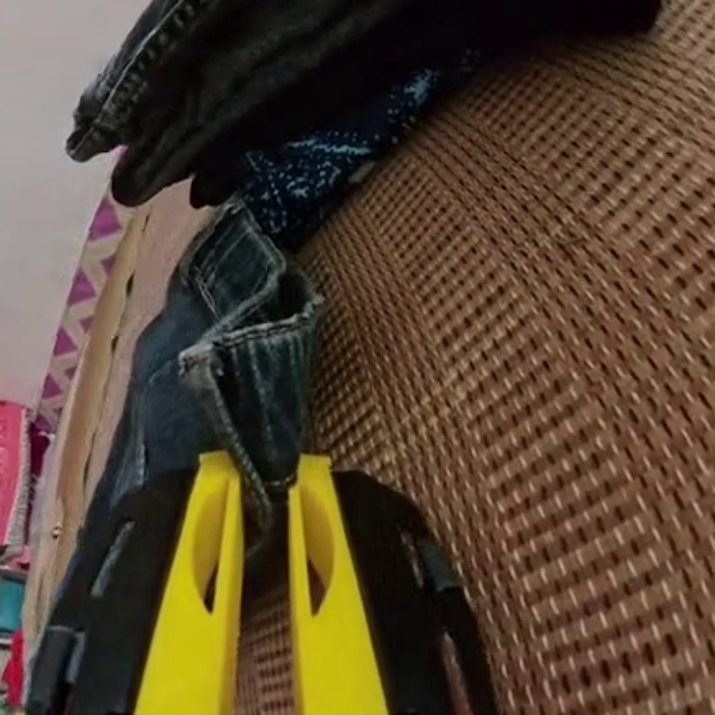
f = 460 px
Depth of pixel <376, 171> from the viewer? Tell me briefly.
Maybe 1.5ft.

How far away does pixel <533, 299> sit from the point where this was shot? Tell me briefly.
Depth: 0.9ft.

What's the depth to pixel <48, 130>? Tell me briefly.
7.2ft.

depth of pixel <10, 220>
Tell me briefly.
Around 8.1ft.

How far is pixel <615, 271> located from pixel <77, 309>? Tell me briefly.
Looks like 11.2ft.

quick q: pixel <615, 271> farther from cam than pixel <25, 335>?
nope

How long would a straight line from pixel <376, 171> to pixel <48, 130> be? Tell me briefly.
roughly 9.0ft

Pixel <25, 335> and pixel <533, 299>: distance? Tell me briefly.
About 12.3ft apart.

